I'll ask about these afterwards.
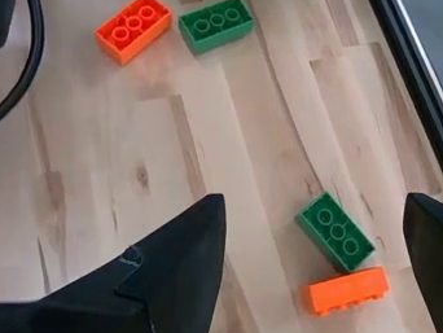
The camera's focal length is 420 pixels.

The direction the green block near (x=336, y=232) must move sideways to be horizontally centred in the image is left.
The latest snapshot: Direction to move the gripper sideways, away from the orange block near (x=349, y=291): left.
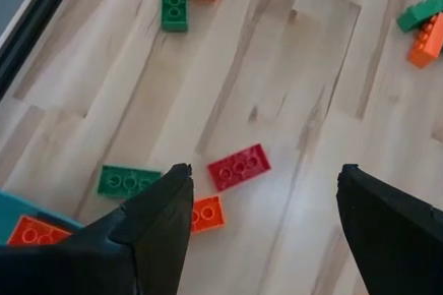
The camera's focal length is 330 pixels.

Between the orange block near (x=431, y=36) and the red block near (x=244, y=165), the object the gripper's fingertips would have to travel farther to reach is the orange block.
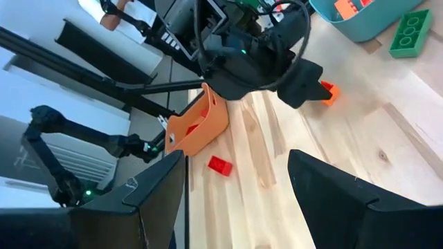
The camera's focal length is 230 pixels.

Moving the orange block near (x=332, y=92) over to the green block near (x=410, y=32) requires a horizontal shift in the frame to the right.
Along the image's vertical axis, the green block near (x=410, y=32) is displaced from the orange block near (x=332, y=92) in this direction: up.
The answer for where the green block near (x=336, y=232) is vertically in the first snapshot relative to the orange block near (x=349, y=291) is up.
